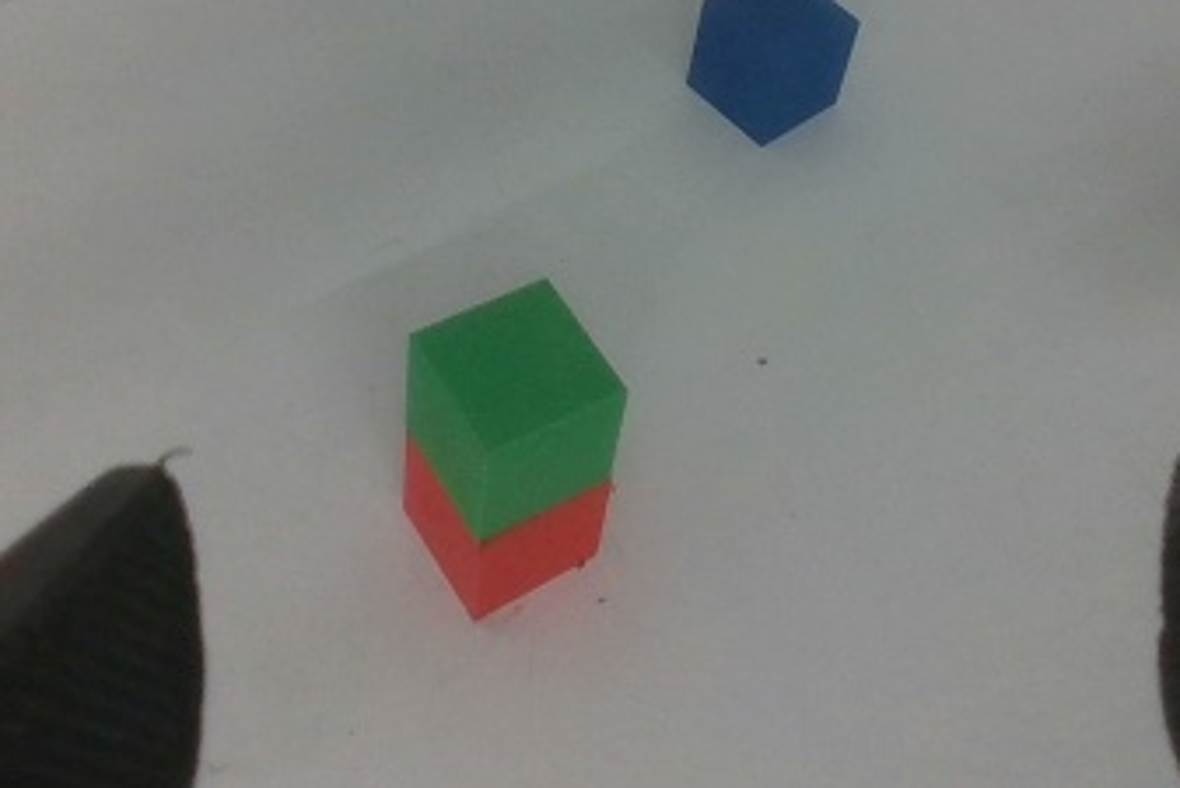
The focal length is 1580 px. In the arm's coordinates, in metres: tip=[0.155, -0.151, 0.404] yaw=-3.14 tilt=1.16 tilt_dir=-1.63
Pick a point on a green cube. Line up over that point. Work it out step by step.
Green cube: at (512, 383)
Spot straight below the gripper: below the image
Offset right in the image ~ -0.004 m
Offset up in the image ~ 0.222 m
Image right, in the arm's axes = (cos(yaw), sin(yaw)) = (cos(-3.14), sin(-3.14)) = (-1.000, -0.002)
Image up, in the arm's axes = (-sin(yaw), cos(yaw)) = (0.002, -1.000)
Move = offset right * image right + offset up * image up = -0.004 * (-1.000, -0.002) + 0.222 * (0.002, -1.000) = (0.004, -0.222) m
New position = tip + move = (0.155, -0.151) + (0.004, -0.222) = (0.159, -0.373) m
Distance to move = sqrt(0.004**2 + (-0.222)**2) = 0.222 m
Lined up already (within 0.02 m)? 0.222 >= 0.02, so no
